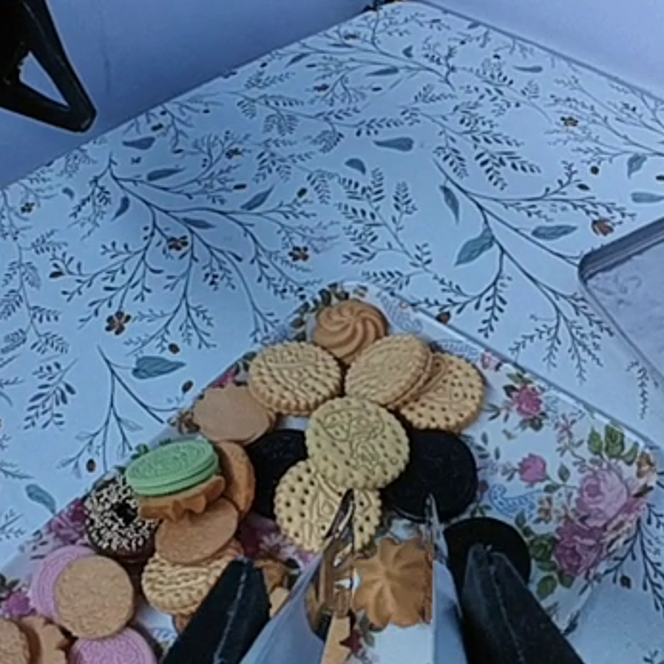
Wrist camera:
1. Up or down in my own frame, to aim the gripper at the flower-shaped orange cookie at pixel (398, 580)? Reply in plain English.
For pointing at the flower-shaped orange cookie at pixel (398, 580), the required vertical shift in the gripper frame is down.
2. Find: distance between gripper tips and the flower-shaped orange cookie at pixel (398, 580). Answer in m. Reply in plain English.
The flower-shaped orange cookie at pixel (398, 580) lies roughly 0.17 metres from the fingertips.
